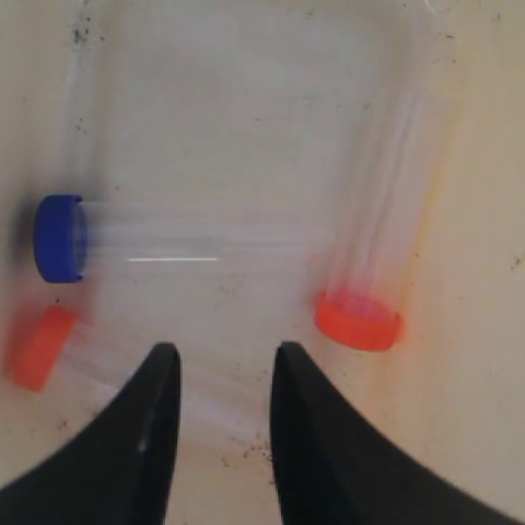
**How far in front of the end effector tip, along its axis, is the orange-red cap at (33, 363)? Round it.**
about 0.09 m

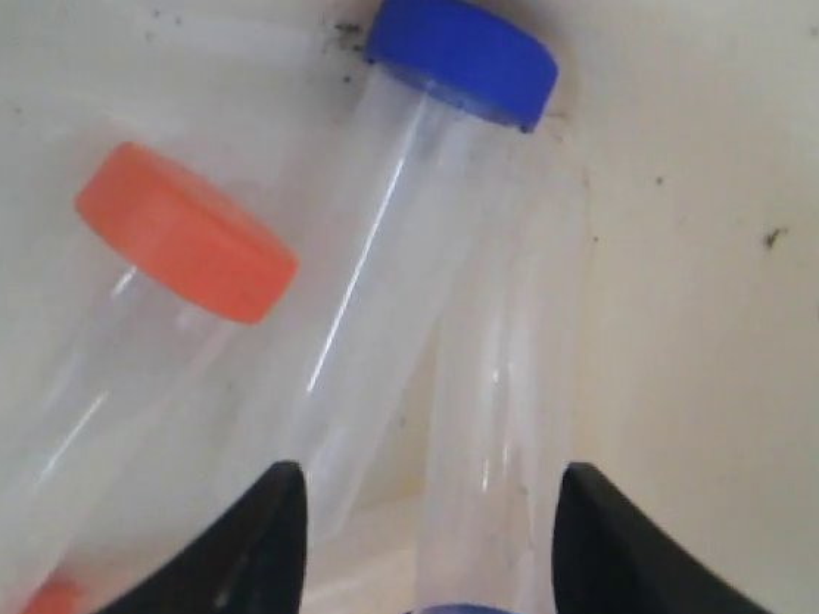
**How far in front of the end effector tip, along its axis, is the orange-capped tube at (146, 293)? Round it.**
about 0.03 m

